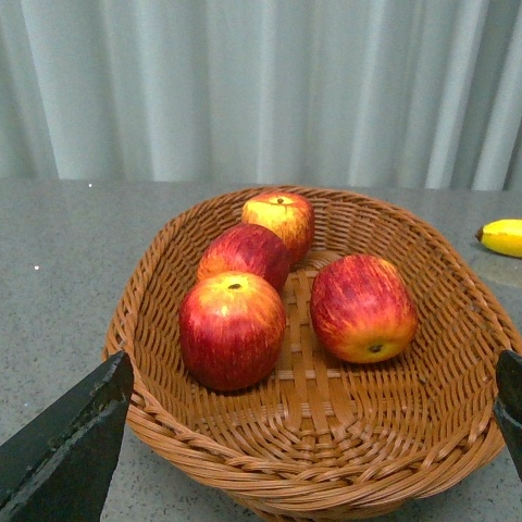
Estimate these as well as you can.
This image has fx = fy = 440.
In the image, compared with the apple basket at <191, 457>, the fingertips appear higher.
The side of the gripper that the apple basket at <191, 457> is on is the left.
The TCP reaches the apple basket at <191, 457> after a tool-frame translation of 3.9 cm to the left, 8.2 cm down and 3.4 cm forward.
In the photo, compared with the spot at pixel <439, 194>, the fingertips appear lower.
